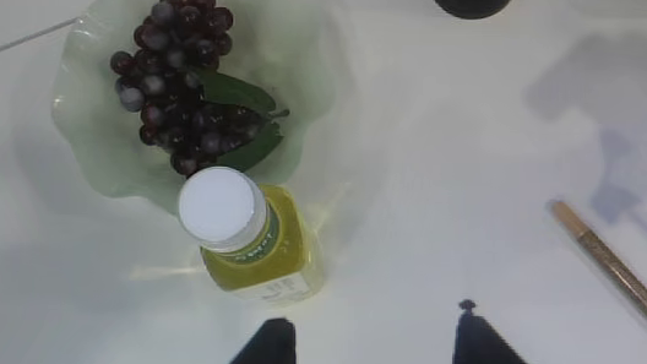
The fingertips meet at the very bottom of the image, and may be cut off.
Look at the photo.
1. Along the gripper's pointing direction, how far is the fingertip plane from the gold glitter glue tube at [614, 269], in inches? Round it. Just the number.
13
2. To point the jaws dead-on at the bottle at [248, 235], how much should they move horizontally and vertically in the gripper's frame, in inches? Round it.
left: 2, down: 2
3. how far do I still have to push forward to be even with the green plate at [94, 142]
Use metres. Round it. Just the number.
0.36
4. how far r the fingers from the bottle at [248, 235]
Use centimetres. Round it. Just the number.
19
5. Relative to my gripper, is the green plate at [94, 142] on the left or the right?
left
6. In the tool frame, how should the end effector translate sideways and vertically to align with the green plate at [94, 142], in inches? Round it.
left: 8, down: 2
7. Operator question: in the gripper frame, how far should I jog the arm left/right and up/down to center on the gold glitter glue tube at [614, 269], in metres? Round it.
right: 0.19, down: 0.14
